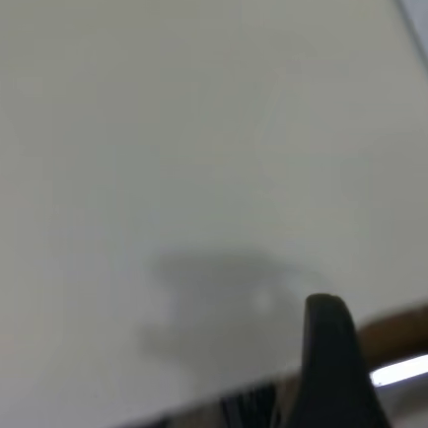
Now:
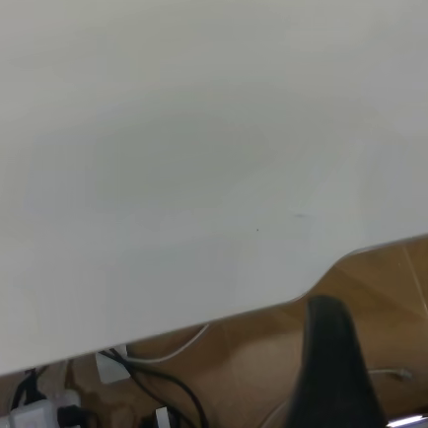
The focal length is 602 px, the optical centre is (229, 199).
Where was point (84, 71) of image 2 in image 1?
[121, 188]
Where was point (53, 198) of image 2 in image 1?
[111, 306]
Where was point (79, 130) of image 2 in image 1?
[124, 243]
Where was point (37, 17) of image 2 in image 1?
[74, 140]
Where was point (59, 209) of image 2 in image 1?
[117, 315]
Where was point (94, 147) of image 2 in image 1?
[138, 257]
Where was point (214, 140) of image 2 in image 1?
[240, 241]
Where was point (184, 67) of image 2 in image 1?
[207, 176]
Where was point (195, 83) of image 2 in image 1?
[218, 190]
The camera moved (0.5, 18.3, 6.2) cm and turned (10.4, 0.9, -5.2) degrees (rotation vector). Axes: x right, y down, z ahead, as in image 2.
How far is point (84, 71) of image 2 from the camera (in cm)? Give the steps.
Match in image 1: (121, 188)
Lens distortion: small
Without the rotation = (121, 188) rotated by (-10.4, -0.9, 5.2) degrees = (106, 288)
Parallax in y = 288 - 71 = 217 px
Pixels from centre = 288 - 199 = 89 px
Depth = (focal length * move down - pixels from centre * move ahead) / parallax = (602 * 18.3 - 89 * 6.2) / 217 = (11016.6 - 551.8) / 217 = 10464.8 / 217 = 48.2 cm
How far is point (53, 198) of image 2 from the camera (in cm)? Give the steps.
Match in image 1: (111, 306)
Lens distortion: small
Without the rotation = (111, 306) rotated by (-10.4, -0.9, 5.2) degrees = (80, 412)
Parallax in y = 412 - 198 = 214 px
Pixels from centre = 412 - 199 = 213 px
Depth = (focal length * move down - pixels from centre * move ahead) / parallax = (602 * 18.3 - 213 * 6.2) / 214 = (11016.6 - 1320.6) / 214 = 9696 / 214 = 45.3 cm
